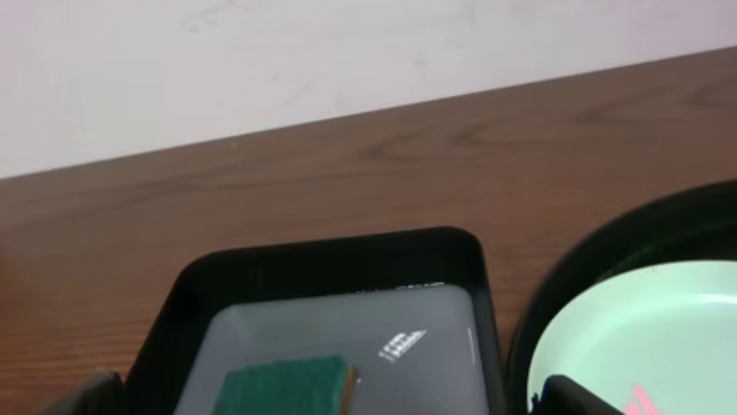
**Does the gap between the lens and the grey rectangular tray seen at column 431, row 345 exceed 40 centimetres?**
No

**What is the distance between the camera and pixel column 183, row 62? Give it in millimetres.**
582 millimetres from the camera.

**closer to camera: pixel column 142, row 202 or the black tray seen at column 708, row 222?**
I'd say the black tray seen at column 708, row 222.

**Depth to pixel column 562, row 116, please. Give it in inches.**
The depth is 20.6 inches.

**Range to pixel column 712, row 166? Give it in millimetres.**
Around 418 millimetres.

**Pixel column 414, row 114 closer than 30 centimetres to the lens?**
No

